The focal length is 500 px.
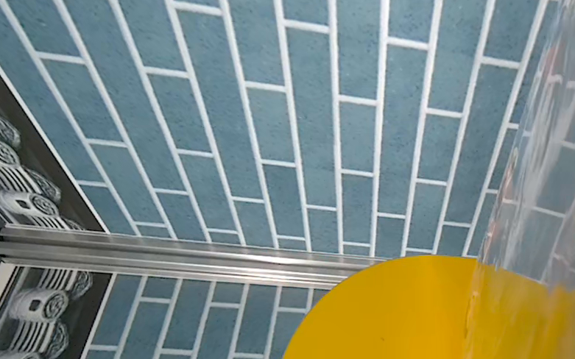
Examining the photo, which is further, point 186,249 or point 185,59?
point 186,249

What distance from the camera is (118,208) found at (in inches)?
27.28

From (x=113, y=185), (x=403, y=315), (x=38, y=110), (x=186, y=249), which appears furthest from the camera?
(x=186, y=249)

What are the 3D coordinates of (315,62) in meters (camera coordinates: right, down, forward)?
(0.031, -0.092, 0.486)

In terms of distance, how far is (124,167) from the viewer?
2.090 feet

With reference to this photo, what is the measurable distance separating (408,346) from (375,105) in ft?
0.868

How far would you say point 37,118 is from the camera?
0.606 m

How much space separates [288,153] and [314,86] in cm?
9.1

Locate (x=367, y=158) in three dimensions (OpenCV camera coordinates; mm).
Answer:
(86, -21, 552)

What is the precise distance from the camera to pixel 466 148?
20.14 inches

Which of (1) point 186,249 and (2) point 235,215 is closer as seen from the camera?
(2) point 235,215

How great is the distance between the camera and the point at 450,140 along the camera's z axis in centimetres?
51.1

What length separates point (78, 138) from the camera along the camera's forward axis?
0.616 metres

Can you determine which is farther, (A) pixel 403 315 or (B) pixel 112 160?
(B) pixel 112 160

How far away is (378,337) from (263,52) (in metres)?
0.274

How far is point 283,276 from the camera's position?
695 millimetres

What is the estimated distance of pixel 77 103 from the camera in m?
0.582

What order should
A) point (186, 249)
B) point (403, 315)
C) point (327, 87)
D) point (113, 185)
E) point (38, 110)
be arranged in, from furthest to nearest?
1. point (186, 249)
2. point (113, 185)
3. point (38, 110)
4. point (327, 87)
5. point (403, 315)

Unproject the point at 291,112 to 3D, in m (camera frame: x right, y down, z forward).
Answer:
(0.010, -0.057, 0.532)

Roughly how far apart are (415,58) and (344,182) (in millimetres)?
172

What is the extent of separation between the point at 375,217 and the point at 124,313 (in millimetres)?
327

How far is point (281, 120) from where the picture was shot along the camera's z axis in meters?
0.541

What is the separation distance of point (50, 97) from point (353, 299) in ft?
1.237
